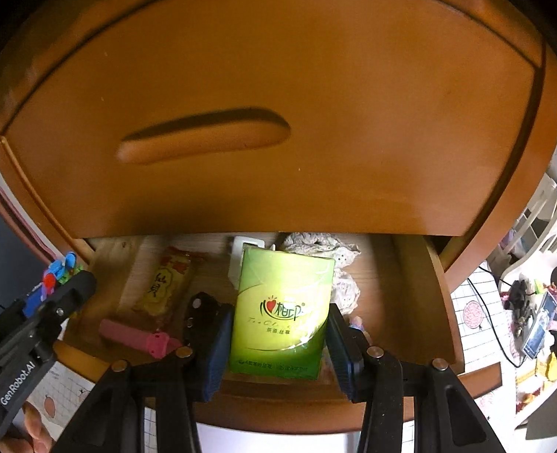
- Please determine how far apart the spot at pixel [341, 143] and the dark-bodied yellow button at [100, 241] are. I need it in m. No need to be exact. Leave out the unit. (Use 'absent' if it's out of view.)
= absent
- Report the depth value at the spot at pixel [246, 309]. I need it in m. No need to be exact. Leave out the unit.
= 0.10
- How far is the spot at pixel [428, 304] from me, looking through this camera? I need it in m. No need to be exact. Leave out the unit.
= 0.16
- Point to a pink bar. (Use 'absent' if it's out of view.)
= [136, 334]
